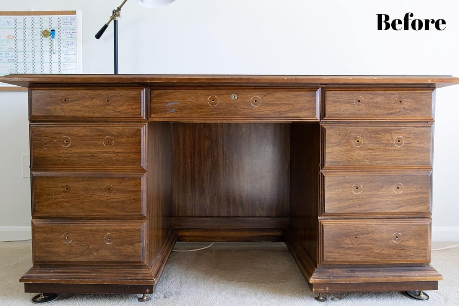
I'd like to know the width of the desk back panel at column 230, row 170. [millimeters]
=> 519 mm
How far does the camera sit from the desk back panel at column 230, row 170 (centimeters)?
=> 199.2 cm
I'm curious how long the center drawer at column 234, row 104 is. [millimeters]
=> 568 mm
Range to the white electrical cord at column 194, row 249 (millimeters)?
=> 1974 mm
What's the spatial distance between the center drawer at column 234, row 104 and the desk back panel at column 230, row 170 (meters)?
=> 0.523 m
